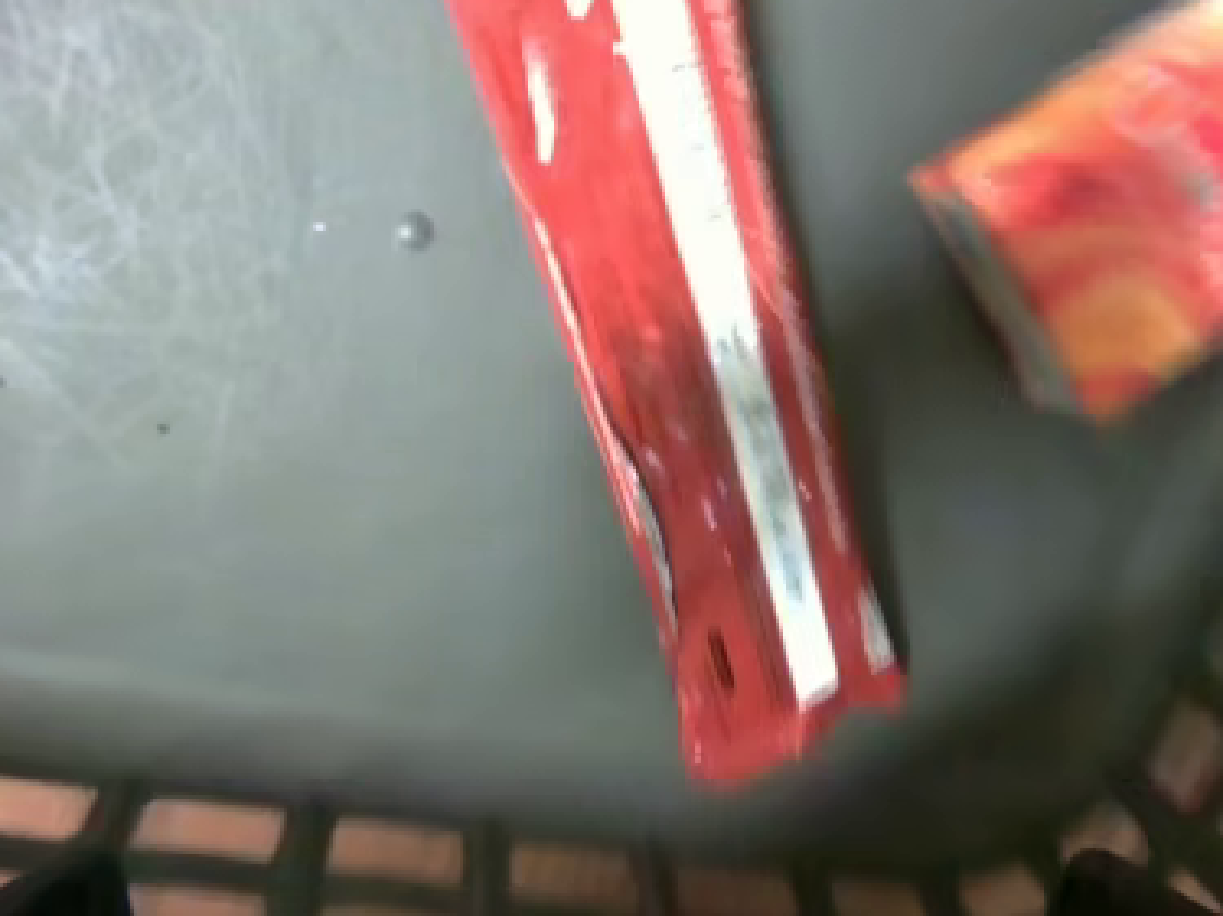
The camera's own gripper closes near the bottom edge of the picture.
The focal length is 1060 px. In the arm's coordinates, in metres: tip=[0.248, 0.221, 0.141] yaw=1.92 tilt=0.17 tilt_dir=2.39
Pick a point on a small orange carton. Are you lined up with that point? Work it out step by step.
Small orange carton: at (1214, 171)
Where the gripper would land: (480, 480)
Gap right in the picture ≈ 0.121 m
Gap up in the picture ≈ 0.058 m
Picture right, in the arm's axes = (cos(yaw), sin(yaw)) = (cos(1.92), sin(1.92)) = (-0.342, 0.940)
Picture up, in the arm's axes = (-sin(yaw), cos(yaw)) = (-0.940, -0.342)
Move = gap right × picture right + gap up × picture up = 0.121 × (-0.342, 0.940) + 0.058 × (-0.940, -0.342) = (-0.096, 0.094) m
New position = tip + move = (0.248, 0.221) + (-0.096, 0.094) = (0.152, 0.315) m
Length of the move = √((-0.096)² + 0.094²) = 0.134 m
Lined up (within 0.02 m)? 0.134 ≥ 0.02, so no
